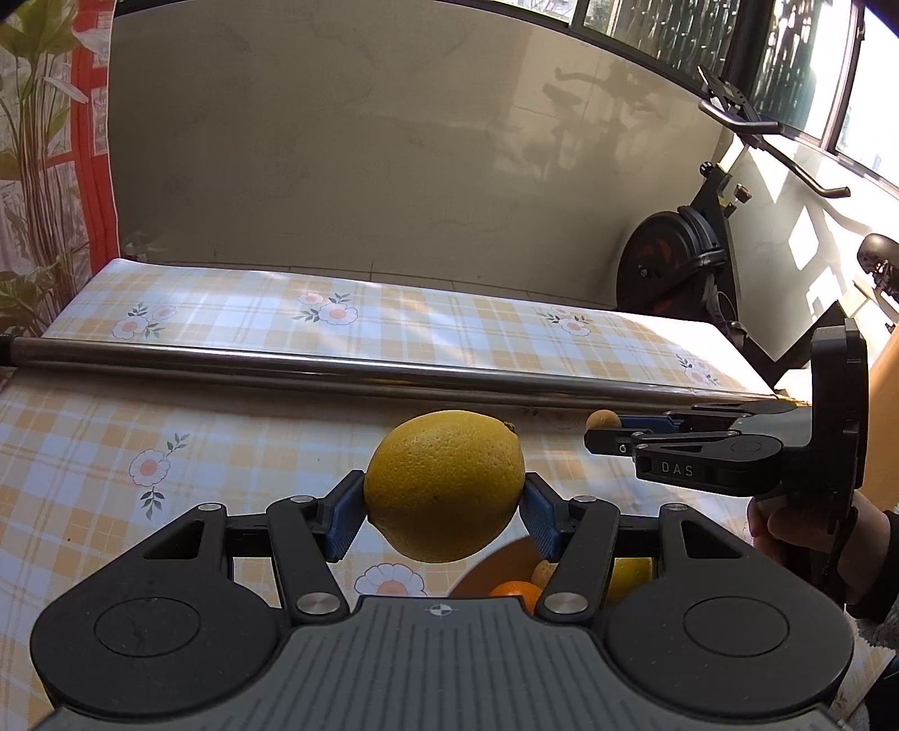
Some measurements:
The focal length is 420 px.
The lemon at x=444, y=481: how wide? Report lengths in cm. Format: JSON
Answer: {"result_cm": 5.2}
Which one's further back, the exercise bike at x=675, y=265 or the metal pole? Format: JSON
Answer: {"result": "exercise bike"}
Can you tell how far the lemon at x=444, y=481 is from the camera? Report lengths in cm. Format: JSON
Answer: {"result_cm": 12.3}
